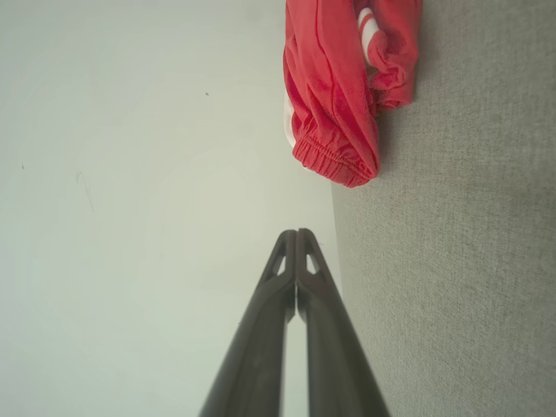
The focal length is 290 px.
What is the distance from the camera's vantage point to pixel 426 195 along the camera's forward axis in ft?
0.529

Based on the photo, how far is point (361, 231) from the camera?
26.2cm

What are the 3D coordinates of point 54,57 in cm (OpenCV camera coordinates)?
(-42.7, -28.9, 58.6)

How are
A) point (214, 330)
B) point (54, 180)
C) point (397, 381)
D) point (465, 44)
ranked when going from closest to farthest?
point (465, 44) < point (397, 381) < point (54, 180) < point (214, 330)

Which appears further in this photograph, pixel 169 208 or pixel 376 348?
pixel 169 208

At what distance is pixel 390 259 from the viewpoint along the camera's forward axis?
0.689 feet

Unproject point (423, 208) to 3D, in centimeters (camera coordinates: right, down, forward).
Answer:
(8.9, 0.0, 16.4)

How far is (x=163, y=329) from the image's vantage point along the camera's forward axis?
694mm

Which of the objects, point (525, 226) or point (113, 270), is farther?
point (113, 270)

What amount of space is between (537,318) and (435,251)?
6.2 cm

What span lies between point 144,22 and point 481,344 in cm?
72.0

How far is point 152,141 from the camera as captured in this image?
0.635m

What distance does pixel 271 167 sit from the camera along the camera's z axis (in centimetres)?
64.4

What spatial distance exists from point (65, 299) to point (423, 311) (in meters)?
0.726

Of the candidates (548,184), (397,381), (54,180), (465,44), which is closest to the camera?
(548,184)

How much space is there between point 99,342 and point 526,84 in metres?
0.819

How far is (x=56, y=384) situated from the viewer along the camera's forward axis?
65.6 centimetres

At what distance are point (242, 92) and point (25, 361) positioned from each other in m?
0.771

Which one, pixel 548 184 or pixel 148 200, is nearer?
pixel 548 184

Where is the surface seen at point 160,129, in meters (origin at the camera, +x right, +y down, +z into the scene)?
(-0.242, -0.164, 0.630)

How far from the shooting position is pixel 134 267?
68.4cm

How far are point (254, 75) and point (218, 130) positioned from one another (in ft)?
0.442

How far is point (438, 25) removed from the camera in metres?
0.137
